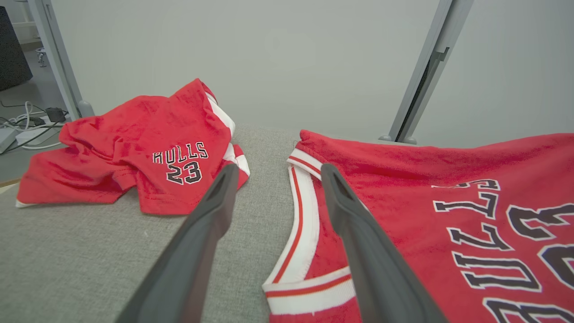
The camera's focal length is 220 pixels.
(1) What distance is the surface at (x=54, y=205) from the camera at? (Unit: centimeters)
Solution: About 19.1 centimeters.
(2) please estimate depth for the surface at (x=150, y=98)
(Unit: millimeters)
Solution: About 319 millimeters.
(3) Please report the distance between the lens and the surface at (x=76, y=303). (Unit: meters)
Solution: About 0.131 meters.
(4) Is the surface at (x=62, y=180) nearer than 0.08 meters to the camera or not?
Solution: No.
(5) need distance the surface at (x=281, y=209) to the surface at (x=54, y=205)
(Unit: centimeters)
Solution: About 21.1 centimeters.
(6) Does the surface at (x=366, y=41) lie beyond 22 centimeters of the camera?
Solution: Yes.
